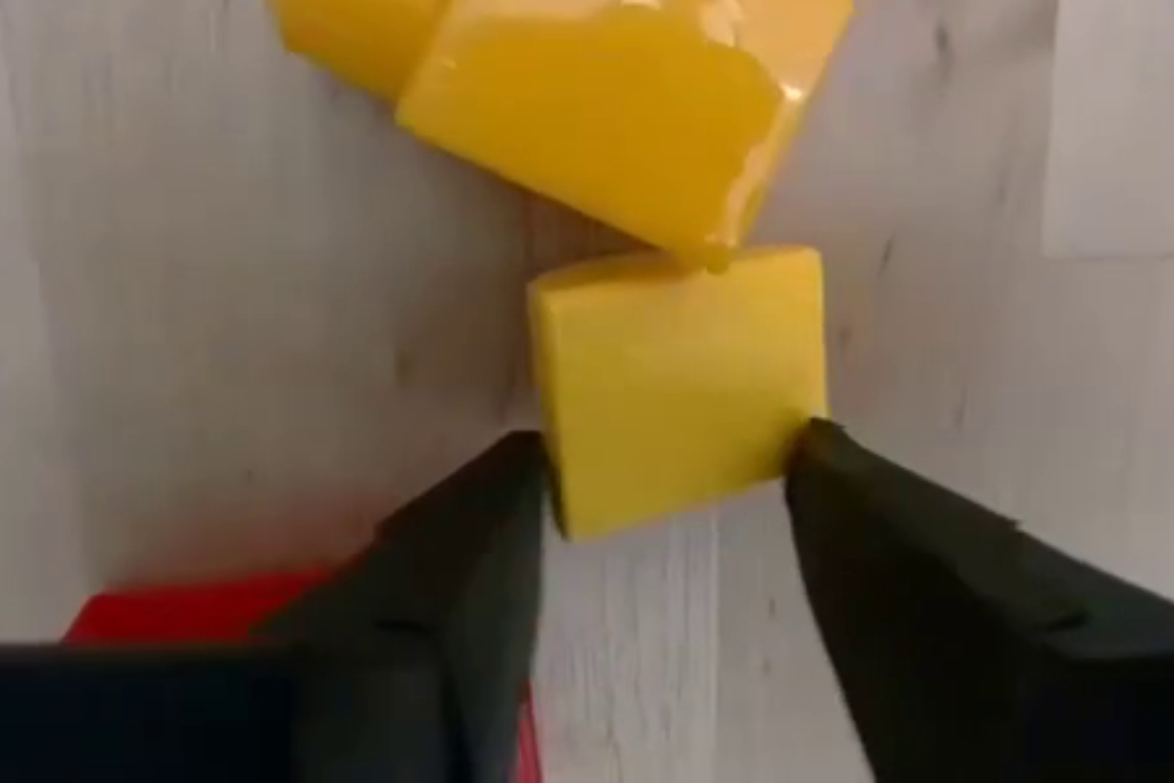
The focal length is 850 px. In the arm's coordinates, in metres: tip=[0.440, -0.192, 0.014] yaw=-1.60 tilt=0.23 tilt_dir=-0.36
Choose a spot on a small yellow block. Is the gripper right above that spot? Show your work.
Small yellow block: at (679, 382)
Going straight down, the gripper lands at: (668, 461)
Offset right in the image: about 0.000 m
Offset up in the image: about 0.012 m
Image right, in the arm's axes = (cos(yaw), sin(yaw)) = (cos(-1.60), sin(-1.60)) = (-0.029, -1.000)
Image up, in the arm's axes = (-sin(yaw), cos(yaw)) = (1.000, -0.029)
Move = offset right * image right + offset up * image up = 0.000 * (-0.029, -1.000) + 0.012 * (1.000, -0.029) = (0.012, 0.000) m
Target = tip + move = (0.440, -0.192) + (0.012, 0.000) = (0.452, -0.192) m
Distance to move = sqrt(0.012^2 + 0.000^2) = 0.012 m
Lined up (within 0.02 m)? 0.012 < 0.02, so yes
